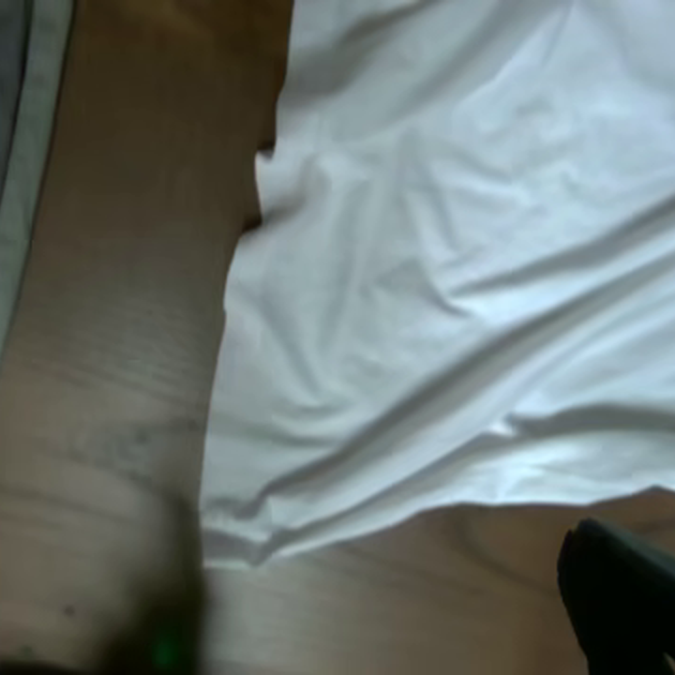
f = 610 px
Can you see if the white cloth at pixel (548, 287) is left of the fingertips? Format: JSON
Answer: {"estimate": false}
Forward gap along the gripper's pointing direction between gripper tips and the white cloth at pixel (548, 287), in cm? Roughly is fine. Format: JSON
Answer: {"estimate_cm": 23}
